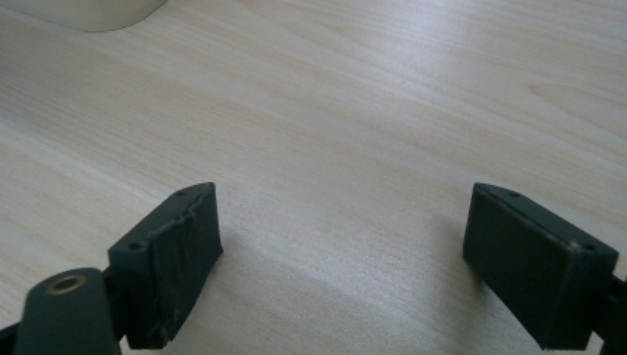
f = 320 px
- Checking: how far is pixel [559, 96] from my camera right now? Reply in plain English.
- Somewhere near 5.3 in.
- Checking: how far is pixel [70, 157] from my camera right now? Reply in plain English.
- Somewhere near 4.8 in.
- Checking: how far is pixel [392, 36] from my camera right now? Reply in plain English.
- Somewhere near 6.0 in.
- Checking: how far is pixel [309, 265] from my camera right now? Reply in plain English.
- Somewhere near 4.0 in.
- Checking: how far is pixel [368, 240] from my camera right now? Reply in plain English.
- Somewhere near 4.1 in.
